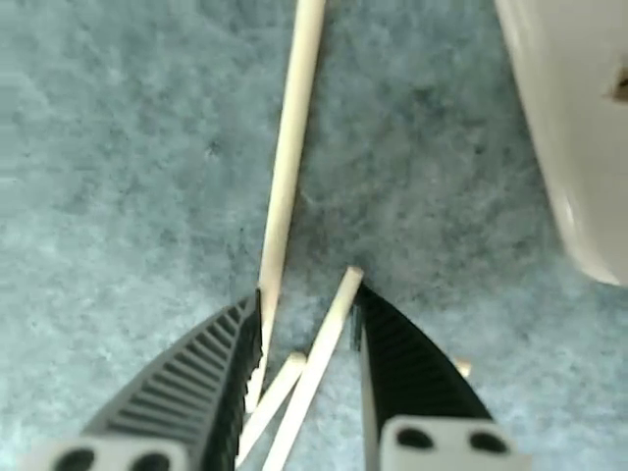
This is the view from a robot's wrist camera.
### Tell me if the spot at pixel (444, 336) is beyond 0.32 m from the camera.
no

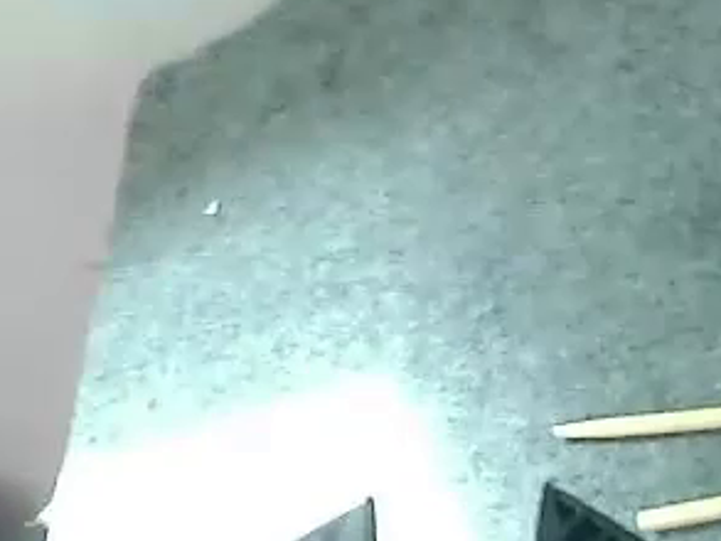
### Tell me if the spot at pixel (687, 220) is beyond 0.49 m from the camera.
no

